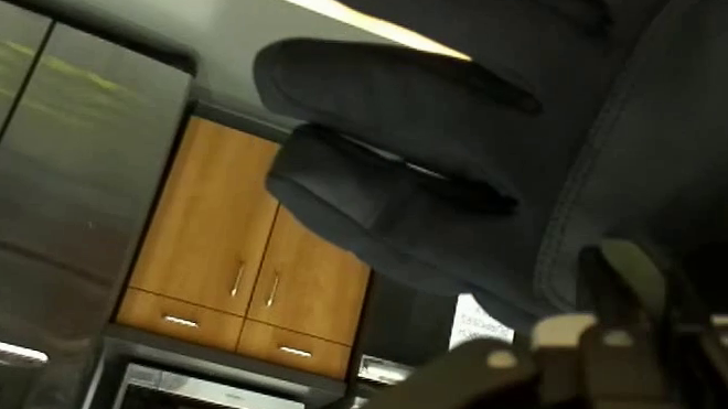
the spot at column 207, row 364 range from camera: 253.3 centimetres
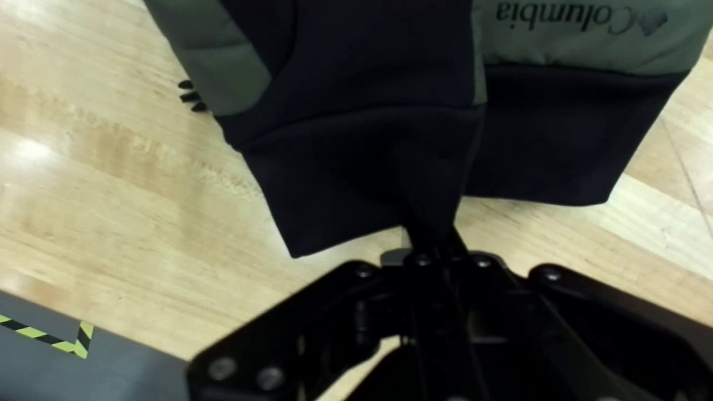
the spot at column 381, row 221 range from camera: 17.2 centimetres
